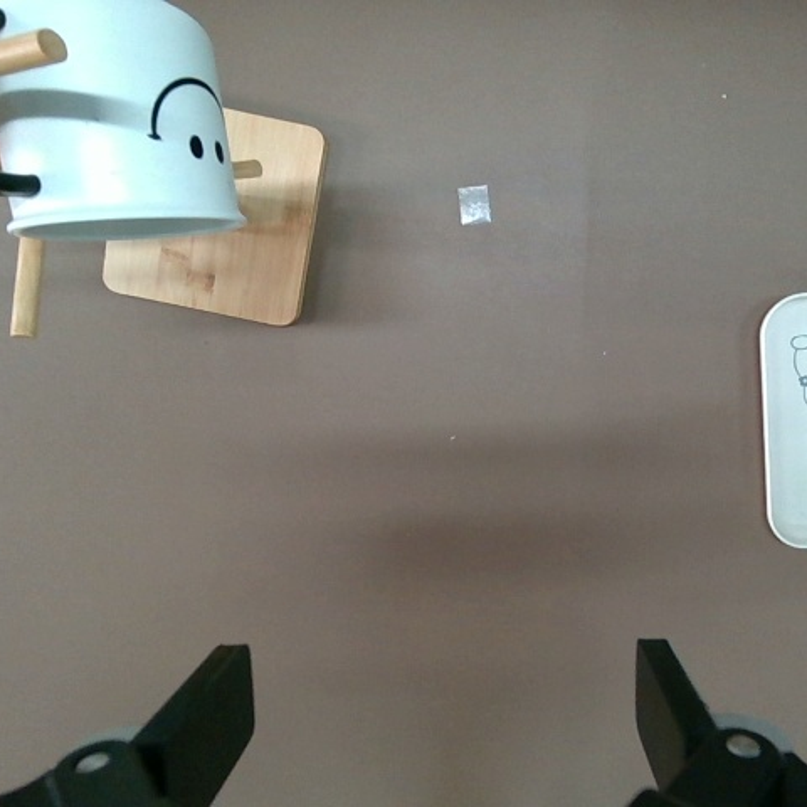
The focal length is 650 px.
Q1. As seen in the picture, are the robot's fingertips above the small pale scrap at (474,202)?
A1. no

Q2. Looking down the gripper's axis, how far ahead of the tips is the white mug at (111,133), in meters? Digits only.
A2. 0.095

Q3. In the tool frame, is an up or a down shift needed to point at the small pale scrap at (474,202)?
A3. up

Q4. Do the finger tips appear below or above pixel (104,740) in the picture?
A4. above

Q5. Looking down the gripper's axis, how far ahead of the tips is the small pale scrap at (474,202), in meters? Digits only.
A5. 0.382

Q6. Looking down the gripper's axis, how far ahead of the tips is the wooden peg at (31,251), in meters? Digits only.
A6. 0.144

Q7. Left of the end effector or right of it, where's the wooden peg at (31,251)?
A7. left

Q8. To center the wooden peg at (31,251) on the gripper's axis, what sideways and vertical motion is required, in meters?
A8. left by 0.201, up by 0.124

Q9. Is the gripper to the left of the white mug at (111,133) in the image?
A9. no

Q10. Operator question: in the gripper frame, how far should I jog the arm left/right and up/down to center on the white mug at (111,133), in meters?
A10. left by 0.133, up by 0.160

